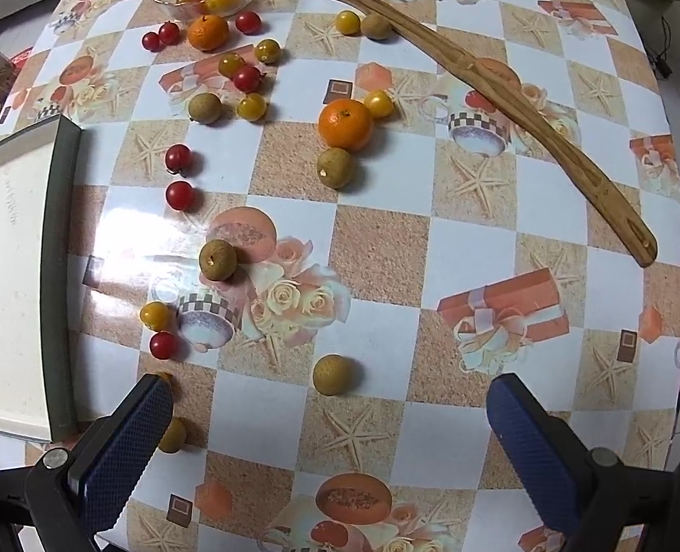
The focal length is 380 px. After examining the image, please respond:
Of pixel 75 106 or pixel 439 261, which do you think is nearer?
pixel 439 261

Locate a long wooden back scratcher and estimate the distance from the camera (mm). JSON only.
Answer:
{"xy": [466, 62], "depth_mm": 263}

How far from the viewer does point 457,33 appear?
0.910 feet

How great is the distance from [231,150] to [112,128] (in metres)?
0.133

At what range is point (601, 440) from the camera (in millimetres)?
224

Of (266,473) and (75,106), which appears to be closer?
(266,473)

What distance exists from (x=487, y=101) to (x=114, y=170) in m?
0.322

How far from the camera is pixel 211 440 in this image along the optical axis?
0.242m

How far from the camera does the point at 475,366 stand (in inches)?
9.49

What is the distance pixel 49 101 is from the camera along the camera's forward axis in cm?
29.1

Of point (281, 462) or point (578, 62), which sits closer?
point (281, 462)

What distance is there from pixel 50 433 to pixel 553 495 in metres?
0.318

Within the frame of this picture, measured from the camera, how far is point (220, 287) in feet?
0.839

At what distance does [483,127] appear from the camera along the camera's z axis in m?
0.264

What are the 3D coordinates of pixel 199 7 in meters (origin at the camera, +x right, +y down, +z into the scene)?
(-0.123, -0.240, 0.254)

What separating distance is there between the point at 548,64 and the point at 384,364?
0.308 m

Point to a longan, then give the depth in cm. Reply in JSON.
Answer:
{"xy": [333, 373], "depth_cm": 22.4}

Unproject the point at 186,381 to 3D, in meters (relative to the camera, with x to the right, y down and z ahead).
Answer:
(-0.111, 0.077, 0.248)

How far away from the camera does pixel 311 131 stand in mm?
269
